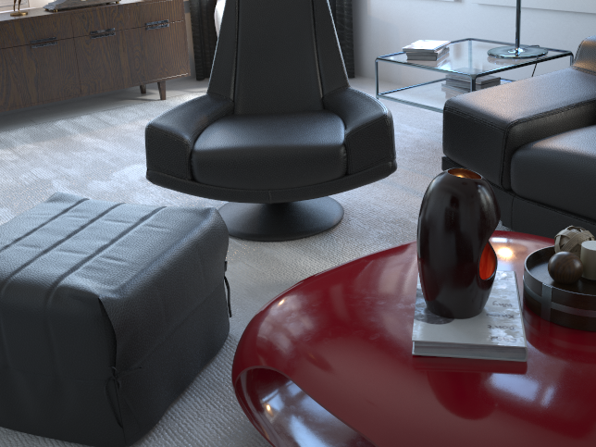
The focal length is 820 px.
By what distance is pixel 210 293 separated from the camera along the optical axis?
208cm

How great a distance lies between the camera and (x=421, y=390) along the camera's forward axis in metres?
1.45

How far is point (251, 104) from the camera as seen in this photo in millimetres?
3114

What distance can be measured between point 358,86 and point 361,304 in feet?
11.0

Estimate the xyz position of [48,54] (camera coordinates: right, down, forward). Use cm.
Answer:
(-136, -92, 435)

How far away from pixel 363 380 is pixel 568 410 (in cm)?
34

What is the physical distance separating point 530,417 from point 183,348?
34.5 inches

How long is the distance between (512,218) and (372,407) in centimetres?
139

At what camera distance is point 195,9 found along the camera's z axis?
203 inches

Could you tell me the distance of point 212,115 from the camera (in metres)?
2.98

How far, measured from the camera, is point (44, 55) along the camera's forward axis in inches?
171

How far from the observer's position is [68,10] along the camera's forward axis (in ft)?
14.4

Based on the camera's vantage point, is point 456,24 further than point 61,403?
Yes

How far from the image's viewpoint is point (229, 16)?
122 inches

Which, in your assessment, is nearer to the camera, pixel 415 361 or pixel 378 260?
pixel 415 361

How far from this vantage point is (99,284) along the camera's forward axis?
1732 mm

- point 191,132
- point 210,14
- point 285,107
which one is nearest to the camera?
point 191,132

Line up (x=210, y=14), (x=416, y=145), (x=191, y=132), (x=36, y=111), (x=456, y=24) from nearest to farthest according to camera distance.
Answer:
(x=191, y=132) → (x=416, y=145) → (x=456, y=24) → (x=36, y=111) → (x=210, y=14)

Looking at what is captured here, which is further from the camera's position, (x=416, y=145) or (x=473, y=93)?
(x=416, y=145)

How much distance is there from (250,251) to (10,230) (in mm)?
907

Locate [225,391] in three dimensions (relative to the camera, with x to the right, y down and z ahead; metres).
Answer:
(-0.18, 0.40, 2.00)

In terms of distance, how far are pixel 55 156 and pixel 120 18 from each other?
1072mm

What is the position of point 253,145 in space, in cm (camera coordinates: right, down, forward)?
(-15, -25, 264)
